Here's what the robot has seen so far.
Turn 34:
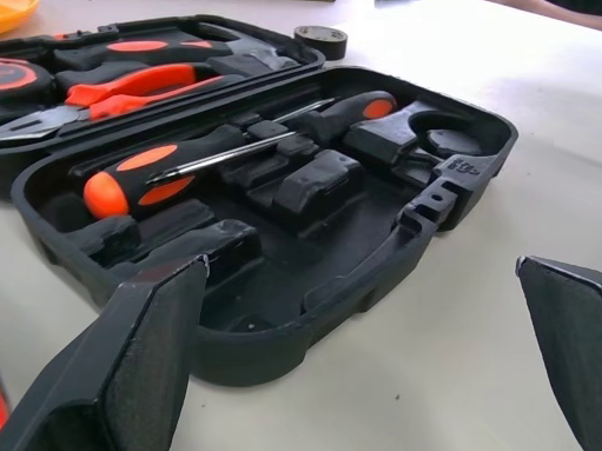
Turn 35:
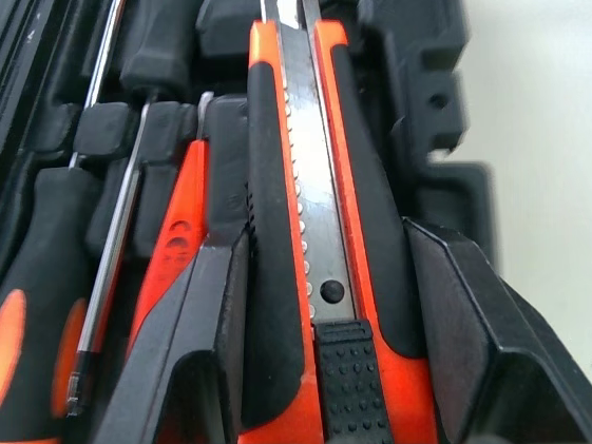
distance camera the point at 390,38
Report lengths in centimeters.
12.3
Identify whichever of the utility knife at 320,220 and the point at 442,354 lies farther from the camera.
utility knife at 320,220
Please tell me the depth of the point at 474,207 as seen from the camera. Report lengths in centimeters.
10.1
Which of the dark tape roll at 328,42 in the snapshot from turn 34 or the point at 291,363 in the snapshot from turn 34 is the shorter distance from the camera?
point at 291,363 in the snapshot from turn 34
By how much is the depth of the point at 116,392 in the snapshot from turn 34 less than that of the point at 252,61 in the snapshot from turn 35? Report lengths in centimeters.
4.6
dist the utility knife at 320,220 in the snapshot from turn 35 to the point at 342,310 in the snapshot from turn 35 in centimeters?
2.0
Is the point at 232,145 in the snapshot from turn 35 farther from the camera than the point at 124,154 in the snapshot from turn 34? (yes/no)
No
